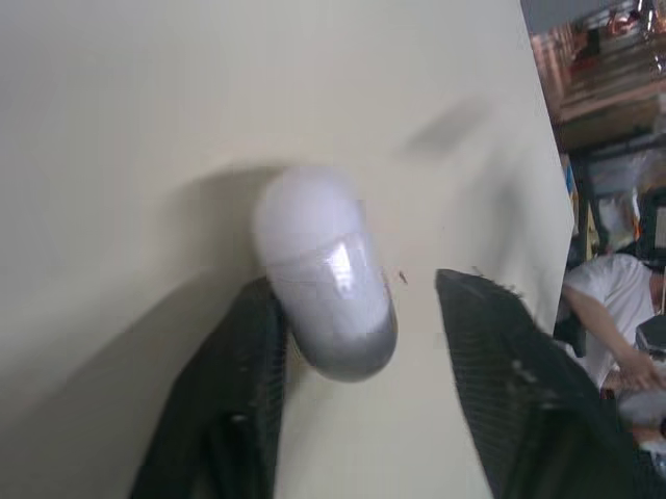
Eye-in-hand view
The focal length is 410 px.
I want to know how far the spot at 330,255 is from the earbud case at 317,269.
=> approx. 0.4 cm
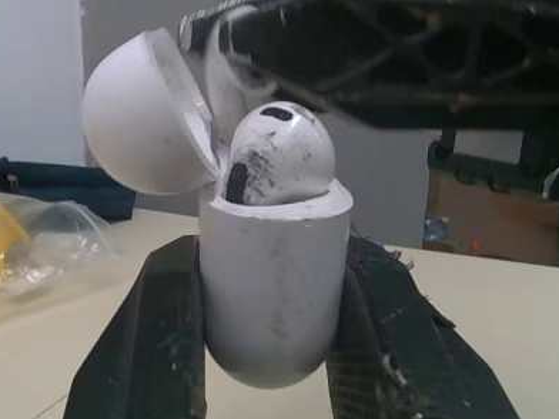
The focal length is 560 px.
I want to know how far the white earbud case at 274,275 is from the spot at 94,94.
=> approx. 3.4 cm
